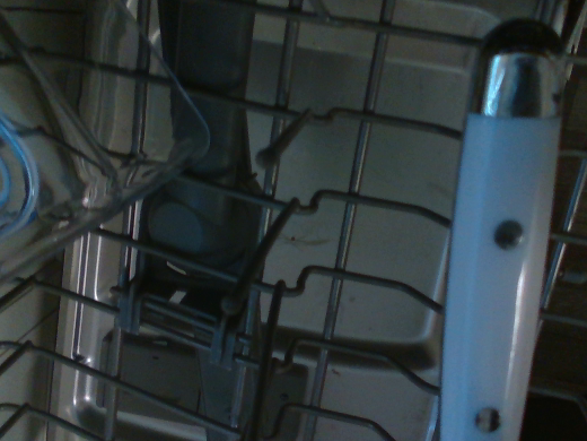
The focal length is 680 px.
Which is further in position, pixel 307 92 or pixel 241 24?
pixel 307 92

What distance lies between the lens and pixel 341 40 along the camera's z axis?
630 mm

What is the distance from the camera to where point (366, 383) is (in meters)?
0.67

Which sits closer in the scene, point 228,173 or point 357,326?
point 228,173

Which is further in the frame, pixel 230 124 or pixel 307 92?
pixel 307 92

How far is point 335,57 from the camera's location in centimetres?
63.4

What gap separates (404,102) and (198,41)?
40.4cm

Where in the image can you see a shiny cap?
[516,86]

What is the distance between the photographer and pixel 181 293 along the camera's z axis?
11.57 inches

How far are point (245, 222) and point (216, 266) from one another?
0.072 feet

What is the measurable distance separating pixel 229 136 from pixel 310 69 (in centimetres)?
38.9

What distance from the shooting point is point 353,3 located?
610 mm

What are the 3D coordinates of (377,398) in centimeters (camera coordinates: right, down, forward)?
(8.2, 17.4, 67.1)

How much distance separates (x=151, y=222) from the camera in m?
0.28

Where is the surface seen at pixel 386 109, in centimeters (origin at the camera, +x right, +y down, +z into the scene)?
(8.7, -10.4, 64.0)

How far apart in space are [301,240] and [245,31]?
41.6cm

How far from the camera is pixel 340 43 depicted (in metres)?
0.63

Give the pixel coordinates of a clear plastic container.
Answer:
(36, 165)

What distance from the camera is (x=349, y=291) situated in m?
0.67
